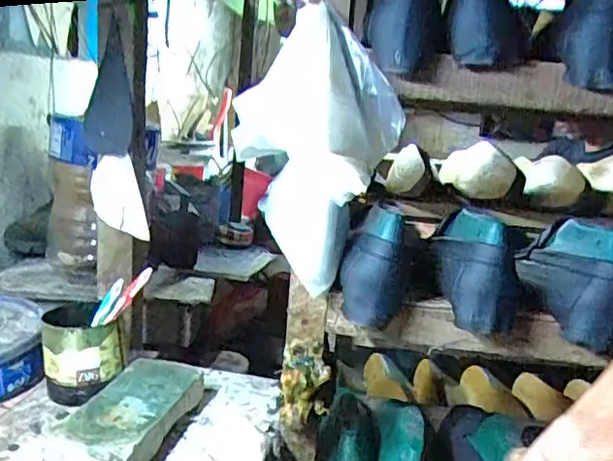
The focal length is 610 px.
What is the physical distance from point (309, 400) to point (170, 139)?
40.53 inches

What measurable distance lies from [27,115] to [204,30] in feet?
3.310

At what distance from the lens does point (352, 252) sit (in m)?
0.641

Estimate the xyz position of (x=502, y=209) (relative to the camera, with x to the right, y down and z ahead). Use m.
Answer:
(0.301, -0.033, 0.930)

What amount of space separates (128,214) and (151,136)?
33.4cm

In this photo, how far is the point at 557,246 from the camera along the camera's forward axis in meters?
0.651

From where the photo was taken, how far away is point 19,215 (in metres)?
1.199

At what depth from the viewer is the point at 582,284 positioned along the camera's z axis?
0.586 metres

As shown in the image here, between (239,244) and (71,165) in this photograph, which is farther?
(239,244)

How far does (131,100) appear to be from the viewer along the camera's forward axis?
0.777m

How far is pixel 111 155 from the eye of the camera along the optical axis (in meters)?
0.791

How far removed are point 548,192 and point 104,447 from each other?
2.494 ft

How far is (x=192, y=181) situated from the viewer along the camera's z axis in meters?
1.357

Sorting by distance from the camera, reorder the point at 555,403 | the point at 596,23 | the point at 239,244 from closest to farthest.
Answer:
the point at 596,23 < the point at 555,403 < the point at 239,244

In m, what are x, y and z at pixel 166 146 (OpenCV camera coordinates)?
(-0.349, -0.210, 1.529)

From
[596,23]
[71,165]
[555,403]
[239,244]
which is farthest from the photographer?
[239,244]

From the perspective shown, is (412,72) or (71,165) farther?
(71,165)

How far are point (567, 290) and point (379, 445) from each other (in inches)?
11.75

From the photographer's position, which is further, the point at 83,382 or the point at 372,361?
the point at 372,361

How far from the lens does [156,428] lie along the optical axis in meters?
0.605

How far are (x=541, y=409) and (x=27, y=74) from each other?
46.78 inches

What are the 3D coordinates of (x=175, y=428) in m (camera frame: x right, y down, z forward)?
(-0.143, 0.216, 0.663)

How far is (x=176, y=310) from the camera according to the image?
100.0cm
